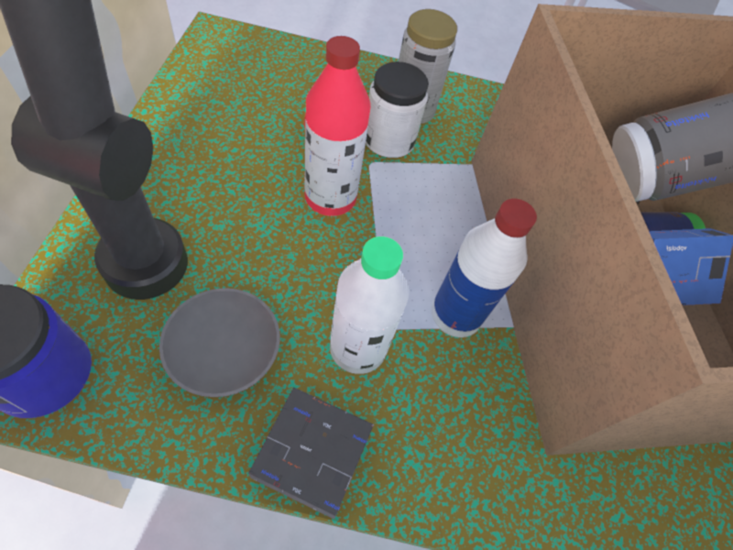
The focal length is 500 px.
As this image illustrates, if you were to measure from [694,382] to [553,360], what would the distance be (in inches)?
6.56

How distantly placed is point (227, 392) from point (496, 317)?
295 millimetres

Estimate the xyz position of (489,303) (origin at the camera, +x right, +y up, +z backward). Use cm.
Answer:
(11.7, -2.7, -47.2)

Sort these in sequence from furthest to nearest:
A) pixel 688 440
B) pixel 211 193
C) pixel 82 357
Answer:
pixel 211 193
pixel 688 440
pixel 82 357

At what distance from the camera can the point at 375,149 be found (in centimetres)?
65.0

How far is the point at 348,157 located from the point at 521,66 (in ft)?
0.671

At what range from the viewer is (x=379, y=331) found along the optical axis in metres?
0.417

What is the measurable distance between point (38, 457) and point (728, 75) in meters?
1.029

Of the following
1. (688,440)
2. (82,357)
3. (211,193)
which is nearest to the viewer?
(82,357)

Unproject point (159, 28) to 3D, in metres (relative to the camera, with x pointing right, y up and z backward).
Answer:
(-0.323, 0.384, -0.780)

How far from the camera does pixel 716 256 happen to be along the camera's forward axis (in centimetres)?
48.7

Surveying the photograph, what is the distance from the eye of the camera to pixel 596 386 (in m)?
0.403

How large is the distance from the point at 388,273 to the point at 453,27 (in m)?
0.385

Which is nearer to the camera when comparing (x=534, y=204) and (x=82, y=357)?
(x=82, y=357)

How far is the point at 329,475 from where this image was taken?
427 mm

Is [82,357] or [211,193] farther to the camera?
[211,193]

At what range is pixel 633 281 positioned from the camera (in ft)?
1.168

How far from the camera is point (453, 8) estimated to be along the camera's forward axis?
7.273 ft

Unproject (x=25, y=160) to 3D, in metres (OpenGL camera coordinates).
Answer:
(-0.252, 0.084, -0.369)

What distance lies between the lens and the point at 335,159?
0.517 metres

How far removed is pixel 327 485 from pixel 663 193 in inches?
16.91

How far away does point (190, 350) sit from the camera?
49.2cm
